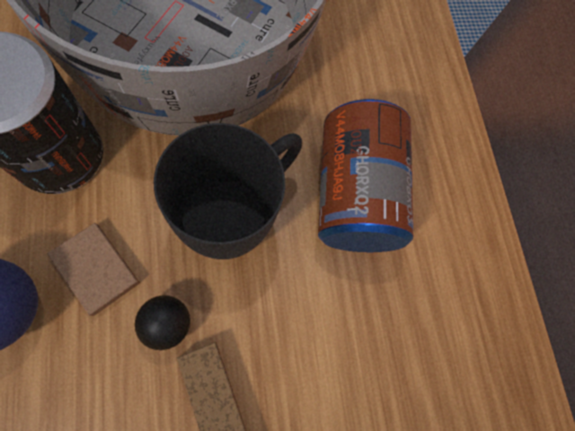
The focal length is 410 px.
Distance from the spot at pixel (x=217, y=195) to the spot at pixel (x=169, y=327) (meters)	0.120
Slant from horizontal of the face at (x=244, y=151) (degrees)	88
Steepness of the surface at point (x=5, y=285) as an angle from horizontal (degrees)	51
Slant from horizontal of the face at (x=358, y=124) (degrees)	26
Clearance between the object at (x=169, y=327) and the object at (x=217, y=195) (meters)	0.037
